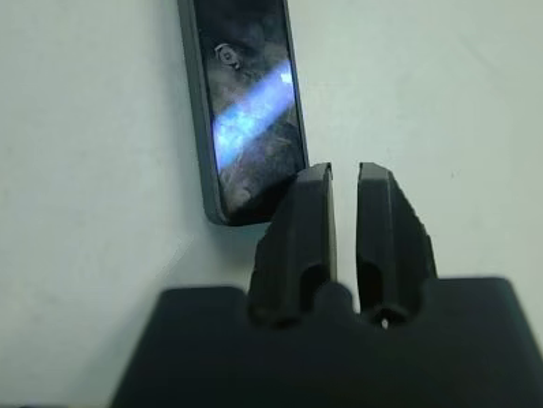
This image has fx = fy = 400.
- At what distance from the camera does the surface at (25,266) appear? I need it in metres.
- Around 0.108 m.
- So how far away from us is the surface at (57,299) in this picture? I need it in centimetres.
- Close to 11.0 cm.
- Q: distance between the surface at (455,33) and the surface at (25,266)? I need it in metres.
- Around 0.169 m, point to point.
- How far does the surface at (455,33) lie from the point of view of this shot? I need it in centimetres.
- Roughly 16.0 cm.
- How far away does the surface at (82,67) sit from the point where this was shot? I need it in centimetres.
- I'd estimate 11.4 cm.
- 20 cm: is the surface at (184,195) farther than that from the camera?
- No.
